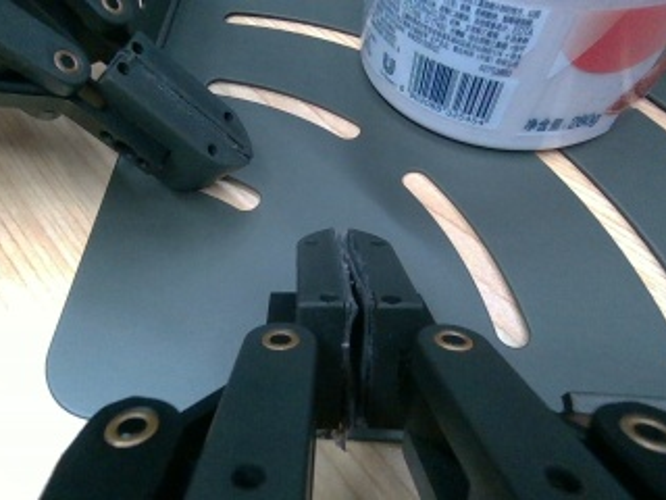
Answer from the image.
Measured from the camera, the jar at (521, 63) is 11.3 centimeters away.
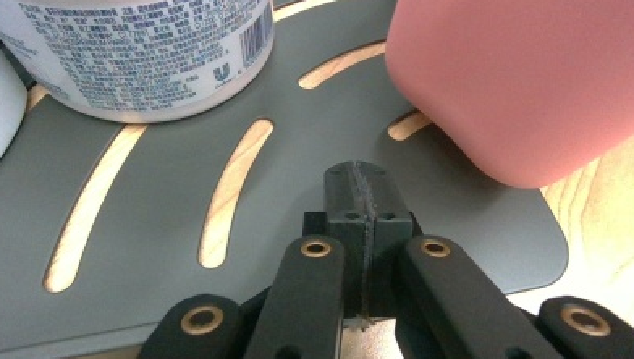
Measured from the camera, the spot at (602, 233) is 11.6 centimeters away.
